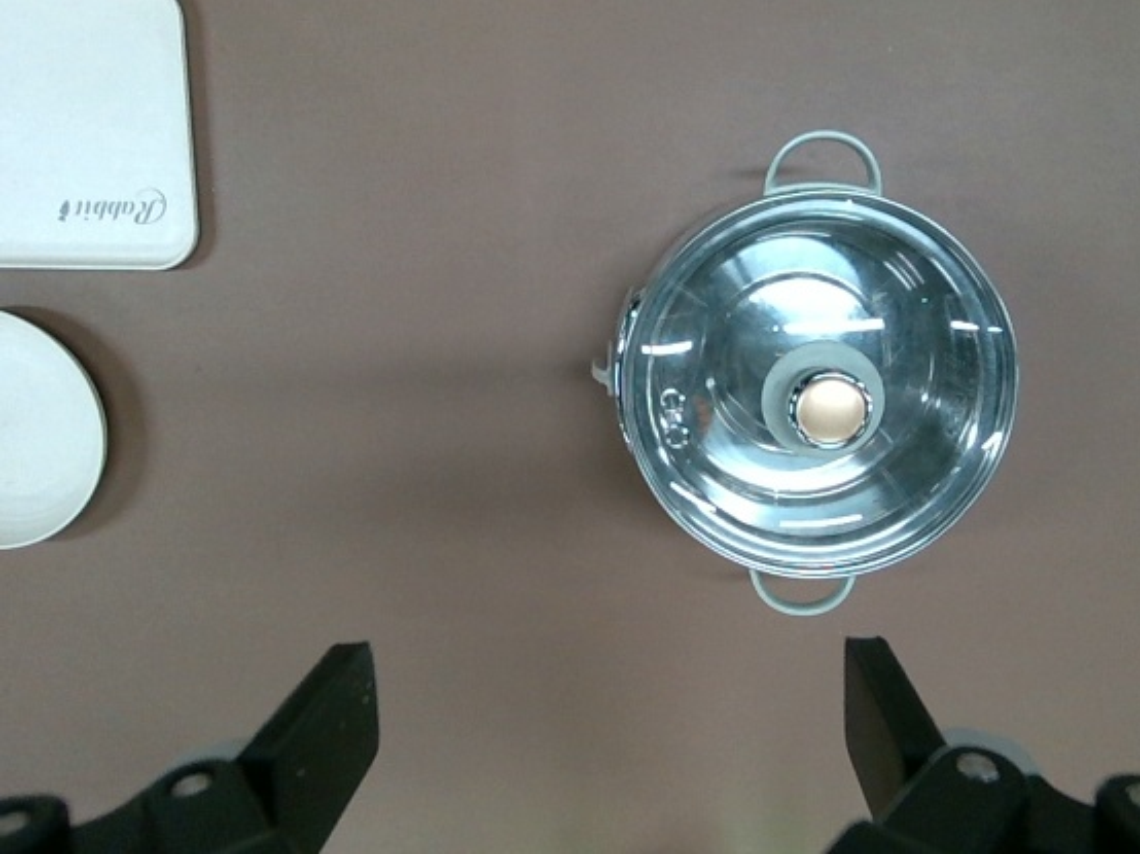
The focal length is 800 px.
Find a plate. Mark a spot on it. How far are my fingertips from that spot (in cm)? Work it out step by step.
Where the fingertips would meet: at (611, 653), depth ≈ 16.4 cm
Plate: at (52, 420), depth ≈ 64.0 cm
Ahead = object depth - fingertip depth = 64.0 - 16.4 = 47.6 cm
Right of the fingertips ≈ -48.5 cm
Down from the fingertips ≈ -1.3 cm
Straight-line distance = √(ahead² + right² + down²) = √(47.6² + (-48.5)² + (-1.3)²) = 68.0 cm
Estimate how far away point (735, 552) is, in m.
0.51
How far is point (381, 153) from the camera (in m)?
0.61
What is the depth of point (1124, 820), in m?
0.09
